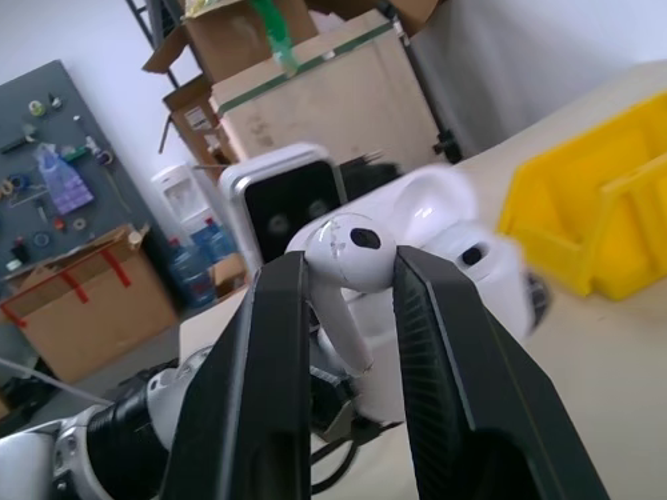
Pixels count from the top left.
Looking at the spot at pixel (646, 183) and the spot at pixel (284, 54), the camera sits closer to the spot at pixel (646, 183).
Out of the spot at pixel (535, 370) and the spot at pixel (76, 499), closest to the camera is the spot at pixel (535, 370).
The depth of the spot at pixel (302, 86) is 1.104 m.
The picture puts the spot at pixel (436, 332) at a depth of 0.071 m.
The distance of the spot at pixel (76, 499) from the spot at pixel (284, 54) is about 0.974 m.
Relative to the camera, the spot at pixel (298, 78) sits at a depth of 1.097 m.
